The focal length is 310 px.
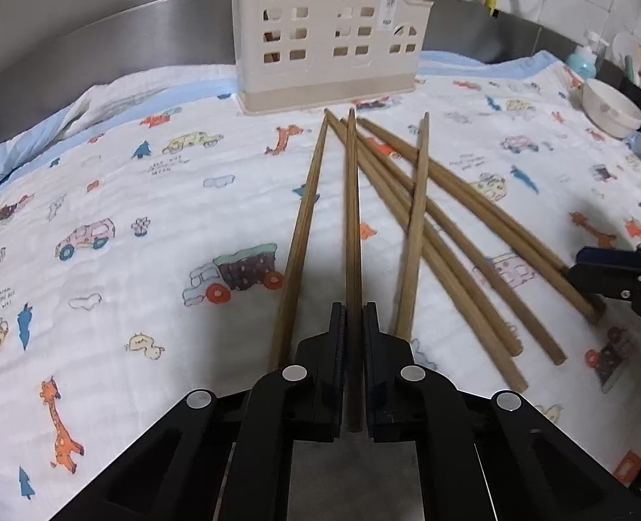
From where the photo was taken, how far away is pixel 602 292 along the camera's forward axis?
0.12m

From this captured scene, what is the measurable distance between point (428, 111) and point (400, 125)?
0.156 ft

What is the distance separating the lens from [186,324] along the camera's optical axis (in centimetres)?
13.5

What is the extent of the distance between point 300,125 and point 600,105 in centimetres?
46.6

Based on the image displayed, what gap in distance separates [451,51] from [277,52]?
0.37m

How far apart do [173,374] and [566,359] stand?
0.627 feet

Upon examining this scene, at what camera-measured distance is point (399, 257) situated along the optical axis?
6.35 inches

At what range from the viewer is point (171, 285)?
0.15 m

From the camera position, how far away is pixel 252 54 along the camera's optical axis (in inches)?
8.16

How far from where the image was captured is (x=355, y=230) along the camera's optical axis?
0.17 metres

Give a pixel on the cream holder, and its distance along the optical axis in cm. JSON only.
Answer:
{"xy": [327, 33], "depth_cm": 20.9}

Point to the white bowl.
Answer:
(610,106)

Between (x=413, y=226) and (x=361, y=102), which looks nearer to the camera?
(x=413, y=226)

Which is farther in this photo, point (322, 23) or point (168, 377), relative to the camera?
point (322, 23)

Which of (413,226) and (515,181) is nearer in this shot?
(413,226)

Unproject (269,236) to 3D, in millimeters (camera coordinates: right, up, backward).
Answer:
(-28, 13, -168)

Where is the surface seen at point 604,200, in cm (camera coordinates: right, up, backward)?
(27.1, 5.1, -20.0)

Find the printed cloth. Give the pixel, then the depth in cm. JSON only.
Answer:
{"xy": [101, 189], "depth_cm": 18.9}

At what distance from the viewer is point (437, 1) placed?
32.1 centimetres

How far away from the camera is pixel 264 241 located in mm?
165
